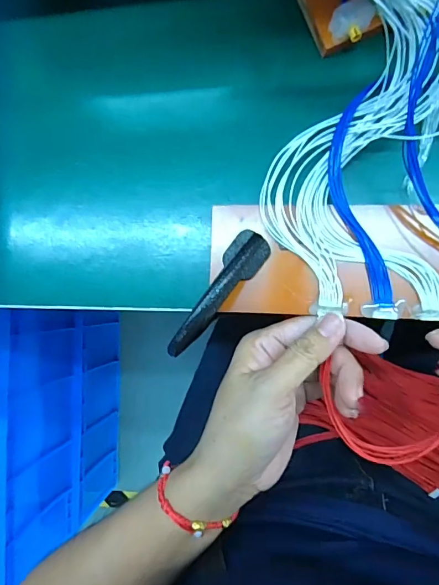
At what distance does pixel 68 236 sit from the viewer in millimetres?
320

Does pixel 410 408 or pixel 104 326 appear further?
pixel 104 326

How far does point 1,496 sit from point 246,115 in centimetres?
63.6

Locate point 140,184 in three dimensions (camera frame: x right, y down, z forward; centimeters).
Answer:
(-5.9, -8.0, 31.9)

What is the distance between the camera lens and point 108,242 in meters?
0.316

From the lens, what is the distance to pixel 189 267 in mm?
307

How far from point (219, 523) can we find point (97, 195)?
24.8cm

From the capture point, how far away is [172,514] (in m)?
0.276

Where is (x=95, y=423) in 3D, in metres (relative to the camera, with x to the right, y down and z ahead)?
(-0.269, 0.283, 0.930)

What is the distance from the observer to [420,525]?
348mm

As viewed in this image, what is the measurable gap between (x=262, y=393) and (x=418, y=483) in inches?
9.44

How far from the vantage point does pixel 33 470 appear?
73.3 centimetres

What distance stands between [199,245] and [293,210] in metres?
0.070

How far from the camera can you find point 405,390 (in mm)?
383

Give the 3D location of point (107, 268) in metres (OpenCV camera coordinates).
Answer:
(-0.082, -0.018, 0.315)

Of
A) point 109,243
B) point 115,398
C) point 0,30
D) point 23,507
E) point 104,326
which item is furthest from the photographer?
point 115,398

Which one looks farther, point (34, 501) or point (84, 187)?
point (34, 501)

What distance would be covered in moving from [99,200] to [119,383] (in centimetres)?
81.8

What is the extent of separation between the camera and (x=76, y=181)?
0.328 metres

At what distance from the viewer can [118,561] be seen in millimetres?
294

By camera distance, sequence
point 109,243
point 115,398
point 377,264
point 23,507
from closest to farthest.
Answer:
point 377,264
point 109,243
point 23,507
point 115,398

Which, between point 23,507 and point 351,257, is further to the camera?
point 23,507

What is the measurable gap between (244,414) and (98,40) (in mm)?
311
